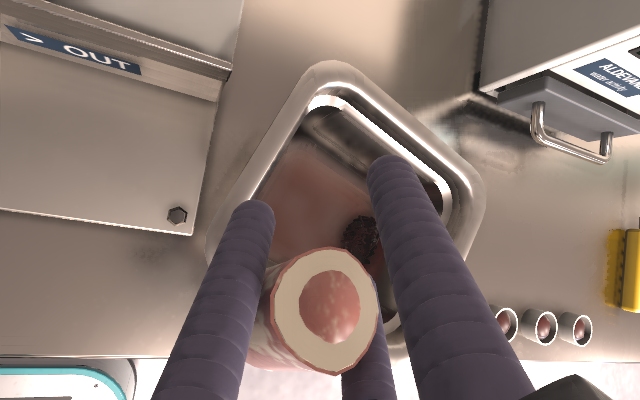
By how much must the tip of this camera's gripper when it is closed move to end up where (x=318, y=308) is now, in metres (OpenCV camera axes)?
(-0.006, 0.023, -0.040)

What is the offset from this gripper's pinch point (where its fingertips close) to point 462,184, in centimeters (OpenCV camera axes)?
(10.6, -2.1, 12.6)

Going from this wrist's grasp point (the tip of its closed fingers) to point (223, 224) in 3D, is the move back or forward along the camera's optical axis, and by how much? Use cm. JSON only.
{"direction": "forward", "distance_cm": 5.2}

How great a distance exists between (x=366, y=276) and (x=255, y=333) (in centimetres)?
4.0

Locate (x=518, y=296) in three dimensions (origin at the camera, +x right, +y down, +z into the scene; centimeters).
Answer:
(24.5, 11.9, 42.4)

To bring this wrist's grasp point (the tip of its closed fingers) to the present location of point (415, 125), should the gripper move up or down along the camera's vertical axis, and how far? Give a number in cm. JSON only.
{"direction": "up", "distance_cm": 6.2}

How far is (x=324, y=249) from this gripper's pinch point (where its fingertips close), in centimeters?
3.1

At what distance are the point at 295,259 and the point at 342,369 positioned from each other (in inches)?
1.35

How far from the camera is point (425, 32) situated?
1.238ft

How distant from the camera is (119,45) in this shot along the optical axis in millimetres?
201

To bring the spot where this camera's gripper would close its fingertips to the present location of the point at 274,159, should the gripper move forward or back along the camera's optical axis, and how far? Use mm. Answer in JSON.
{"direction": "forward", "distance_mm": 66}

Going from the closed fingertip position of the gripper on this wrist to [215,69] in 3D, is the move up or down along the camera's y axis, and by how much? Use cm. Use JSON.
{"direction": "up", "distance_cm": 8.9}

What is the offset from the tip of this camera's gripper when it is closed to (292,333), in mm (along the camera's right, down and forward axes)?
(-13, 28, -47)

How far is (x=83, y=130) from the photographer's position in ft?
0.811

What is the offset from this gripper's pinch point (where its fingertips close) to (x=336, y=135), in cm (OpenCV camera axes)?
(0.9, -6.3, 14.8)

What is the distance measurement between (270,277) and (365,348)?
0.037 metres

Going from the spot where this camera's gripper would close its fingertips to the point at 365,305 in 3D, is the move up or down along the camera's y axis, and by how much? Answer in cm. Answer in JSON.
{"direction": "down", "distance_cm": 2.5}

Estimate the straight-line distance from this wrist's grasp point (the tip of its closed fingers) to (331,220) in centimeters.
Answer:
18.5

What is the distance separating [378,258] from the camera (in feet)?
1.052

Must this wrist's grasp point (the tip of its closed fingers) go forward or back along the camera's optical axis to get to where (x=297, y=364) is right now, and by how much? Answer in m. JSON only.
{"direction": "back", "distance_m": 0.042}
